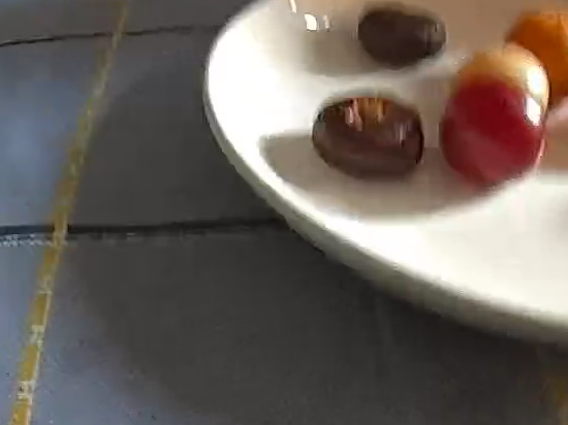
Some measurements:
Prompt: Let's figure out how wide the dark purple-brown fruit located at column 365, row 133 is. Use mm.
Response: Around 40 millimeters

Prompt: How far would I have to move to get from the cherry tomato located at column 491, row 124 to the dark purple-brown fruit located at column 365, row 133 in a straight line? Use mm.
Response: Around 45 millimeters

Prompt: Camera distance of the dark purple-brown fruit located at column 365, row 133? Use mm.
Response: Around 221 millimeters

